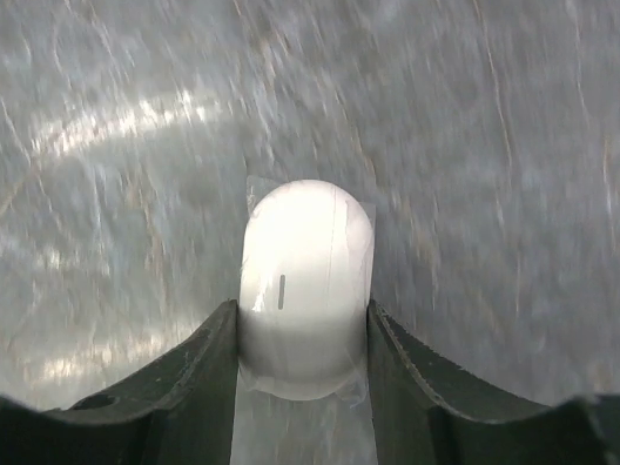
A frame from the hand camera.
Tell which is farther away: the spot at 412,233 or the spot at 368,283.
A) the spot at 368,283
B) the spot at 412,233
B) the spot at 412,233
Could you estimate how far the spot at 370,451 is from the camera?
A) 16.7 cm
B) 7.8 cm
A) 16.7 cm
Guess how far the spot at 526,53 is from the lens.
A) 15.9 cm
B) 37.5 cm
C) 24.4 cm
A) 15.9 cm
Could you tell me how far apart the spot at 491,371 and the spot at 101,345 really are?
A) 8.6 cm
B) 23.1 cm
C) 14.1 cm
C) 14.1 cm
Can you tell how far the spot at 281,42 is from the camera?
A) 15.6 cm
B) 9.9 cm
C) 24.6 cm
A) 15.6 cm
